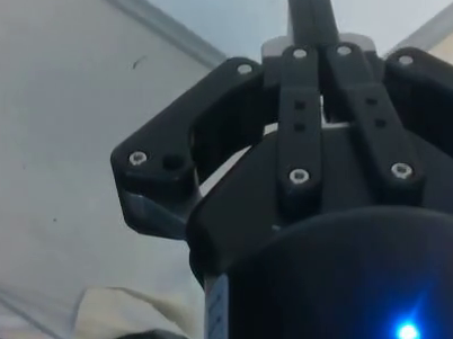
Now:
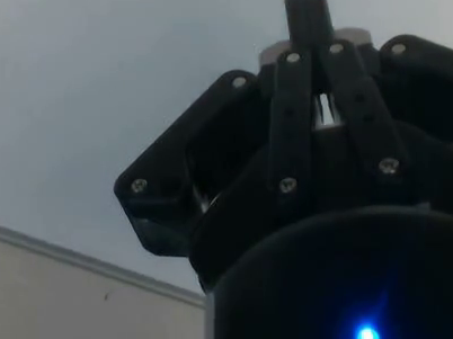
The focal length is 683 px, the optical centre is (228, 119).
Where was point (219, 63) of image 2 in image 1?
out of view
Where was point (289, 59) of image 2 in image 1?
moved
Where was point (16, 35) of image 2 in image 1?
out of view
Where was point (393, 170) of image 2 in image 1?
moved
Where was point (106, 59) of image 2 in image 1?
out of view
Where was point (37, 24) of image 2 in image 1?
out of view
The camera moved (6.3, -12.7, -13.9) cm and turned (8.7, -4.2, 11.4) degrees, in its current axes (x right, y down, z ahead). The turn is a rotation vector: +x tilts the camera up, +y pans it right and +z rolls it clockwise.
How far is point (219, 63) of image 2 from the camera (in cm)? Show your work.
In image 1: out of view, so can't triangulate
Estimated depth ≈ 46.4 cm
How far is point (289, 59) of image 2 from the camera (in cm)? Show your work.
In image 1: it moved, so can't triangulate
Estimated depth ≈ 17.8 cm
